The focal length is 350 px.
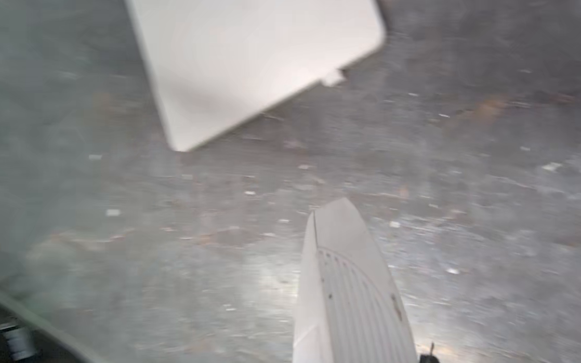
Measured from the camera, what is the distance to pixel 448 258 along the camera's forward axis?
0.787 feet

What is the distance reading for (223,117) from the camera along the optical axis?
1.067 feet

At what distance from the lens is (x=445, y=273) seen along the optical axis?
241 mm

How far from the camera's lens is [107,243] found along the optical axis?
40.9cm

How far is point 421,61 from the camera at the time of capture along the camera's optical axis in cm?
24.9

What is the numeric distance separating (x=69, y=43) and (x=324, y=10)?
30.2cm

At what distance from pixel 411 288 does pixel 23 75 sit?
19.20 inches

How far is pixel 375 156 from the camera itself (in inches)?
10.45

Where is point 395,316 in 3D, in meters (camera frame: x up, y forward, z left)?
(-0.029, 0.077, -0.025)

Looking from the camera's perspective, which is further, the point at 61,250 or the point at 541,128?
the point at 61,250

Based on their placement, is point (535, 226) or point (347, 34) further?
point (347, 34)

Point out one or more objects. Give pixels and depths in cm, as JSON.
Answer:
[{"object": "receiver", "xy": [330, 75], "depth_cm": 28.1}]

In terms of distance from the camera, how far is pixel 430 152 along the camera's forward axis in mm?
246

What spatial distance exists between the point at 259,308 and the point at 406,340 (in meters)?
0.26

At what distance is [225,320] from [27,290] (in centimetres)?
28.7

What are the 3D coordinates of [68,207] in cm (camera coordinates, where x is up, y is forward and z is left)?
(-2.9, 43.8, 23.9)

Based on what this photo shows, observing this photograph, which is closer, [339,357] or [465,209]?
[339,357]

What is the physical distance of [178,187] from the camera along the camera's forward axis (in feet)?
1.18
